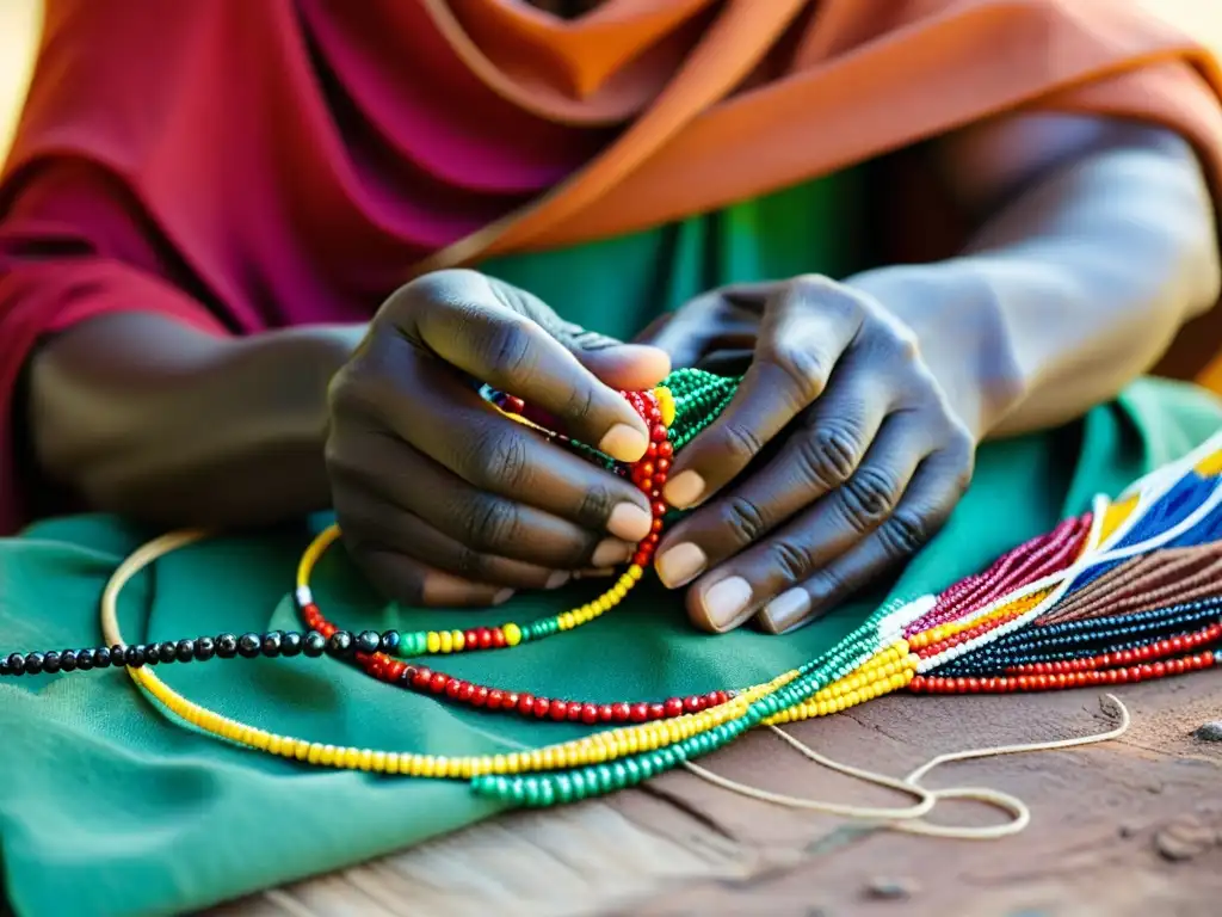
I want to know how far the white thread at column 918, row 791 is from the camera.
53.3 centimeters.
